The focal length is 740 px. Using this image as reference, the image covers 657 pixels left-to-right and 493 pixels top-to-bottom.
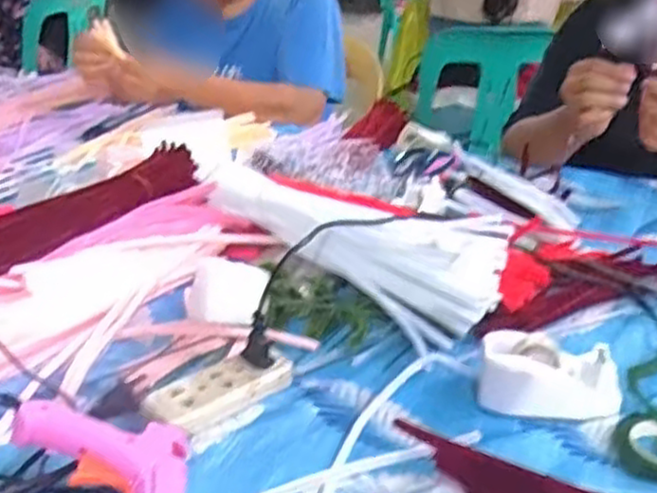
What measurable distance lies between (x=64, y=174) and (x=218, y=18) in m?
0.49

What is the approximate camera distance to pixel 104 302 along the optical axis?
63.6 centimetres

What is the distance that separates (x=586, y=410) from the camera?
53.1 centimetres

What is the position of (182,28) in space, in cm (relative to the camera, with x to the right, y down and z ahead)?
(-26.9, -40.1, 136.8)

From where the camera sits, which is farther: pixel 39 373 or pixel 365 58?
pixel 365 58

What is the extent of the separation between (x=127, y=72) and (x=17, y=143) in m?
0.20

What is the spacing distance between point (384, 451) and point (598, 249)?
0.41m

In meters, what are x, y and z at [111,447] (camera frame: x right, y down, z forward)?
(-0.135, 0.124, 0.461)

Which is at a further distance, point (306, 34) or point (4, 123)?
point (306, 34)

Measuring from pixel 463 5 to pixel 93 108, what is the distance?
50.29 inches

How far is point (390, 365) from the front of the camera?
1.984 ft

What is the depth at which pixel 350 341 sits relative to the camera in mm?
632

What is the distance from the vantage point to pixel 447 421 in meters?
0.54

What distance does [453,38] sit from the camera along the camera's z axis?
198.5 centimetres

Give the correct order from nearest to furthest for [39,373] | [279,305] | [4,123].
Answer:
[39,373], [279,305], [4,123]

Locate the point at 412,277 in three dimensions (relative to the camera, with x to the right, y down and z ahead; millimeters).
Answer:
(72, 26, 631)

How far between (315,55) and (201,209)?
0.70 metres

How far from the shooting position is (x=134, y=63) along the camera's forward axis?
117.0 cm

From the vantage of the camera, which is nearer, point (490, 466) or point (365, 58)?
point (490, 466)

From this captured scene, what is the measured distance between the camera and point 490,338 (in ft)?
1.87

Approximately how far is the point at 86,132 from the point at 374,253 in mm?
776

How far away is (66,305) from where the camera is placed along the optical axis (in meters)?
0.62

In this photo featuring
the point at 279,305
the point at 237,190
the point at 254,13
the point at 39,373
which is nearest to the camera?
the point at 39,373
